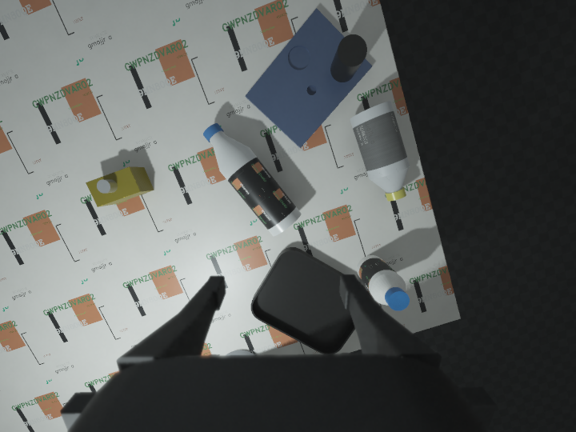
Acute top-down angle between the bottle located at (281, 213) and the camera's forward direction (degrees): 40
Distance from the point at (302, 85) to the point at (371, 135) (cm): 14
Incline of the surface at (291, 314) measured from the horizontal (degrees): 0
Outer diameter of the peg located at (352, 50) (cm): 4
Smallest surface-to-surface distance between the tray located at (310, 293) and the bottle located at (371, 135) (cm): 15
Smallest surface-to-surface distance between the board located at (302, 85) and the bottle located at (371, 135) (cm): 3
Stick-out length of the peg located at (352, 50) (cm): 6
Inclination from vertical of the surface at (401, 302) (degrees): 90
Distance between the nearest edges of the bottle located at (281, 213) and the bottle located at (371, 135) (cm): 13
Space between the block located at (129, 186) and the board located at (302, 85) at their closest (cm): 22
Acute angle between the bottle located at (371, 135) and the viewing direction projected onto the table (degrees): 23
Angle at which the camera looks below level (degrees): 80
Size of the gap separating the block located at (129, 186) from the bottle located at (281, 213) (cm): 13
